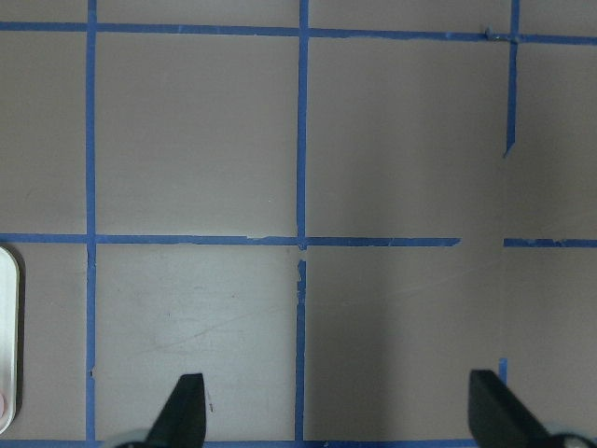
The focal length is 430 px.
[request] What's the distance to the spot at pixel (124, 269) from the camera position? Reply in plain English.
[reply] Depth: 50.2 centimeters.
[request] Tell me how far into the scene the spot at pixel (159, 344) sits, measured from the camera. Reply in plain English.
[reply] 50.5 centimeters.
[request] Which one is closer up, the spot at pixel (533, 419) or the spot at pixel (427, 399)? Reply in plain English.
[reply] That's the spot at pixel (533, 419).
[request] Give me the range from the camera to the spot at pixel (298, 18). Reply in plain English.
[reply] Its depth is about 50.0 centimeters.
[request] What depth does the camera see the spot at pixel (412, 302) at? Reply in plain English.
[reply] That's 51.2 centimeters.
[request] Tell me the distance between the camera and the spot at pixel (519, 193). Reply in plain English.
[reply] It's 51.3 centimeters away.
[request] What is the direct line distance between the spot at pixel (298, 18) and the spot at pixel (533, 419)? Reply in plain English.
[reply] ~48.7 centimeters
